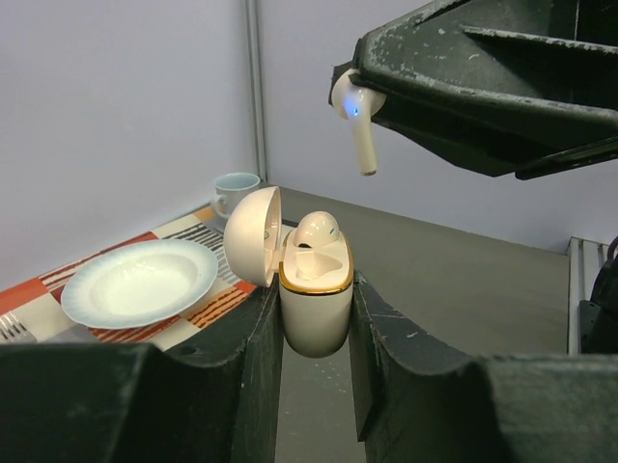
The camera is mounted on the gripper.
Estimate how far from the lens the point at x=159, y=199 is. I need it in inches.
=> Depth: 30.3 inches.
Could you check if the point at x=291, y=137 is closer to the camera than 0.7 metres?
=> no
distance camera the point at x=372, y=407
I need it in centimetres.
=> Roughly 7.9 centimetres from the viewpoint.
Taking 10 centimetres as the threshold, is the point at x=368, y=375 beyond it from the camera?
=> no
